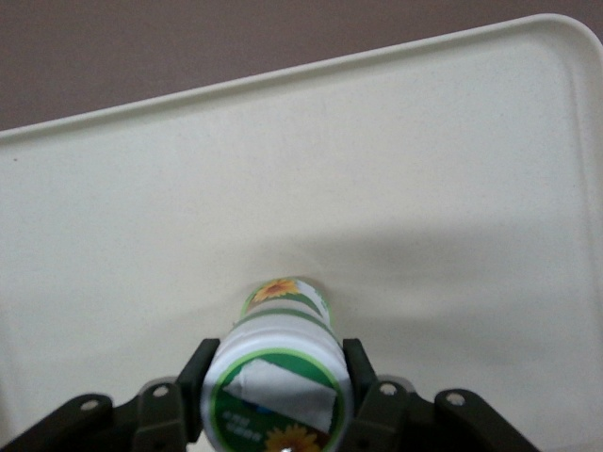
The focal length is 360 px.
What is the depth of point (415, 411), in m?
0.101
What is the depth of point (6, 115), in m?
0.207
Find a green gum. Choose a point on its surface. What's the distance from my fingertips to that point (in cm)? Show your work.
Where the fingertips would meet: at (283, 351), depth ~ 15.5 cm
Green gum: at (280, 330), depth ~ 12.5 cm
Forward = object depth - fingertip depth = 12.5 - 15.5 = -3.0 cm
Right of the fingertips ~ 0.1 cm
Down from the fingertips ~ -1.8 cm
Distance = sqrt(forward**2 + right**2 + down**2) = sqrt((-3.0)**2 + 0.1**2 + (-1.8)**2) = 3.5 cm
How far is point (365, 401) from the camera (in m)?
0.099
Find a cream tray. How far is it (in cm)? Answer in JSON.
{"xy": [424, 188], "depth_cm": 20.7}
